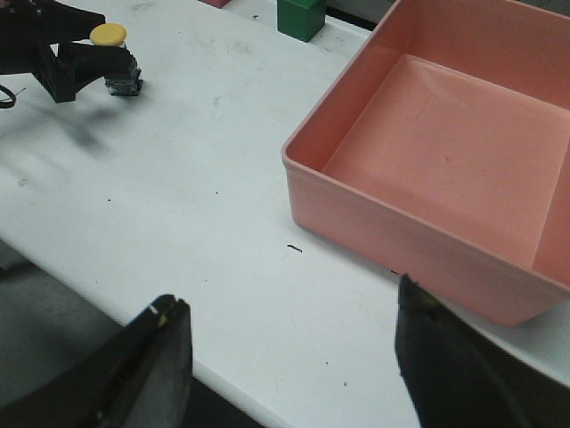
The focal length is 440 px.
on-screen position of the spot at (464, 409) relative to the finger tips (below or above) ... Below.
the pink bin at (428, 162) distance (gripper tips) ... 39 cm.
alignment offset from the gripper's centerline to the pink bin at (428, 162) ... Right: 15 cm, then down: 5 cm.
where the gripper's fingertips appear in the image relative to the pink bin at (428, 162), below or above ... Below.
